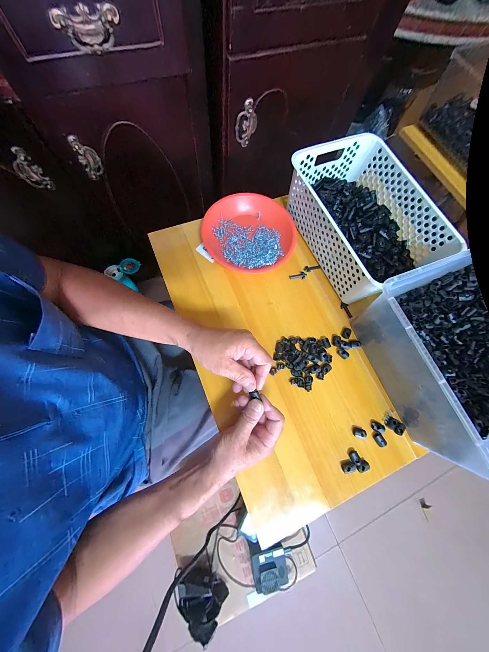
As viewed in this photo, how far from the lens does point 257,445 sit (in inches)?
11.90

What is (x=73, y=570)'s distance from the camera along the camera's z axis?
26.2 centimetres

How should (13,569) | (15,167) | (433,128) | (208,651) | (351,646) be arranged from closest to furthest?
(13,569) < (15,167) < (433,128) < (351,646) < (208,651)

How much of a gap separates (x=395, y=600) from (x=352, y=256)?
5.278 feet

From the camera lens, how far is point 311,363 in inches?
16.19

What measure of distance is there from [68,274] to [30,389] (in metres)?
0.169

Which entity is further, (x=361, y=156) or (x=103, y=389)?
(x=361, y=156)

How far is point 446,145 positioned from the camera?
60.3 cm

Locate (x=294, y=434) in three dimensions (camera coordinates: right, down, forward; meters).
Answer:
(0.086, 0.188, 0.379)

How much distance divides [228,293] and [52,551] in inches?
15.66

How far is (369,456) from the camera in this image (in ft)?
1.225

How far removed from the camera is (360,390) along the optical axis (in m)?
0.409

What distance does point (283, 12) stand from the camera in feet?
1.179

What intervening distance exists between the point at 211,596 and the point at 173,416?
435 millimetres

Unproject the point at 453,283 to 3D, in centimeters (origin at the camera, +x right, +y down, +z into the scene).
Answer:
(38.9, -7.8, 40.9)

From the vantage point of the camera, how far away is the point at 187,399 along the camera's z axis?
420 mm

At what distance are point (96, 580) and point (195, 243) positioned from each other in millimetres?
529

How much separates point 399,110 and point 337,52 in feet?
3.664

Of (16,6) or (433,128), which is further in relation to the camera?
(433,128)

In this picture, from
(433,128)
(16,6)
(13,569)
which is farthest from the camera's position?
(433,128)

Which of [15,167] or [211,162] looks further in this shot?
[211,162]

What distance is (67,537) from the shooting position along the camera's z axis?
0.727 ft

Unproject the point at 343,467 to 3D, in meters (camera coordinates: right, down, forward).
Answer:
(0.166, 0.237, 0.366)
